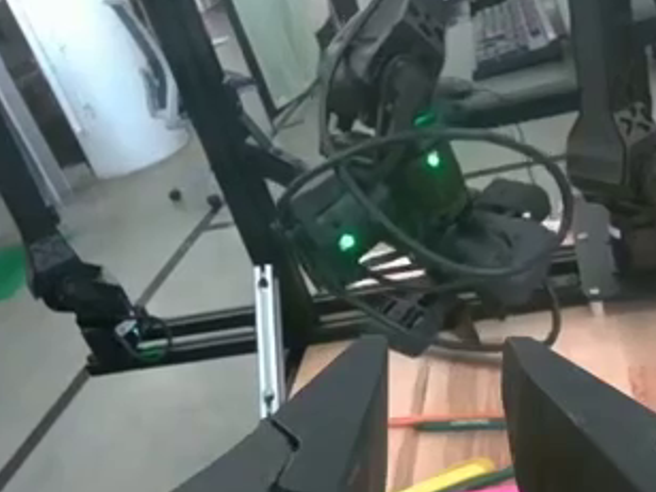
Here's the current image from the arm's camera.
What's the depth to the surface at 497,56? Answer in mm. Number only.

1197

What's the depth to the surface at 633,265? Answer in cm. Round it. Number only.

64

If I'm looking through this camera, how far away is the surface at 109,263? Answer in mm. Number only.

3658

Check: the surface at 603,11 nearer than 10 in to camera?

No

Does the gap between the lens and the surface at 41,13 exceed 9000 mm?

No

